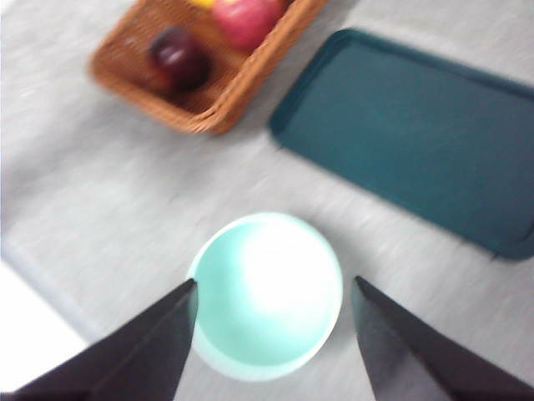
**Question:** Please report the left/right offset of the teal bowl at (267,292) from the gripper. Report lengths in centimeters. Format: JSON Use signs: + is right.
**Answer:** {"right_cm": -0.6}

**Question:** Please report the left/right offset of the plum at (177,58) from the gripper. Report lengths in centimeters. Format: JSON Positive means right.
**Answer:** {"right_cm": -10.0}

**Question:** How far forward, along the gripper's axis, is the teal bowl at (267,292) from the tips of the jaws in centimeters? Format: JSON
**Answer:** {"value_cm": 16.5}

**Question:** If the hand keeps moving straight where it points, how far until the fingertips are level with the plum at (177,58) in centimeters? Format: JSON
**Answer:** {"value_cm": 31.3}

